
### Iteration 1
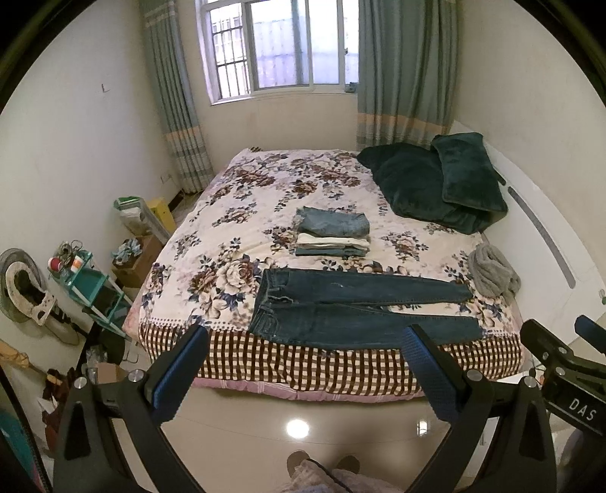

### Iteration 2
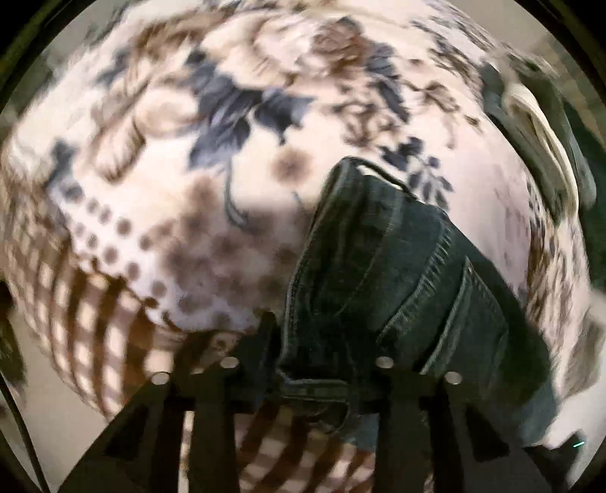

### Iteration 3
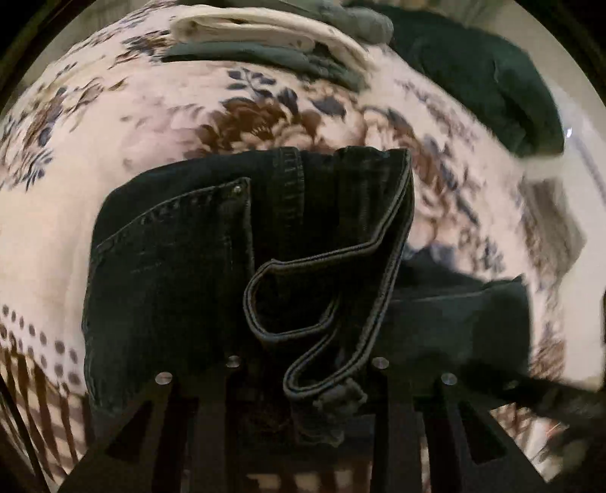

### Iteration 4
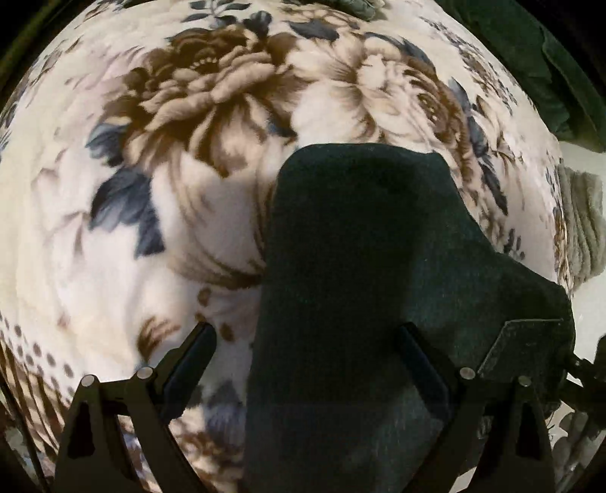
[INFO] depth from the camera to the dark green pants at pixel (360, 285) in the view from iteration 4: 5 inches
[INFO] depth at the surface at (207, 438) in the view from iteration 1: 32 inches
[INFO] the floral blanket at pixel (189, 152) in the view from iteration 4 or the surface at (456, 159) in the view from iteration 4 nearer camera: the floral blanket at pixel (189, 152) in the view from iteration 4
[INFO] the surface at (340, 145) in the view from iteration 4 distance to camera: 5 inches
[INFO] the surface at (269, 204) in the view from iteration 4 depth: 5 inches
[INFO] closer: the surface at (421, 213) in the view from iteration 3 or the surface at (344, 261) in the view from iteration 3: the surface at (344, 261) in the view from iteration 3
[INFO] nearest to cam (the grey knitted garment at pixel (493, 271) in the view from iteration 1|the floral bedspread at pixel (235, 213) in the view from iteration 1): the grey knitted garment
